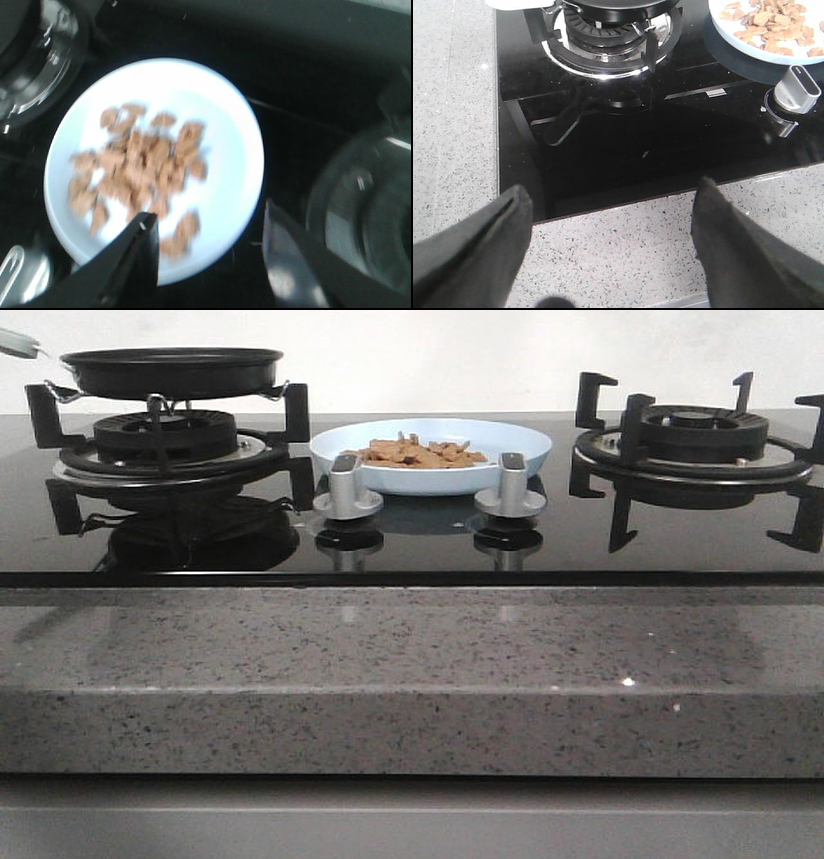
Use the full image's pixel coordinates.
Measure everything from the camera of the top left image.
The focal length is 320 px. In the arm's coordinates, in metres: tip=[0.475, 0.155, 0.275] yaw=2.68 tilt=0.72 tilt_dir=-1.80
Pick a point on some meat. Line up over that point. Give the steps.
Meat: pixel (138, 169)
Going straight down, the gripper lands at: (246, 245)
Gap right in the image ≈ -0.089 m
Gap up in the image ≈ 0.064 m
Image right, in the arm's axes = (cos(yaw), sin(yaw)) = (cos(2.68), sin(2.68)) = (-0.895, 0.445)
Image up, in the arm's axes = (-sin(yaw), cos(yaw)) = (-0.445, -0.895)
Move = gap right * image right + gap up * image up = -0.089 * (-0.895, 0.445) + 0.064 * (-0.445, -0.895) = (0.051, -0.097) m
Goal = tip + move = (0.475, 0.155) + (0.051, -0.097) = (0.526, 0.058) m
Distance to move = sqrt(0.051^2 + (-0.097)^2) = 0.110 m
Lined up before moving (within 0.02 m)? 0.110 >= 0.02, so no
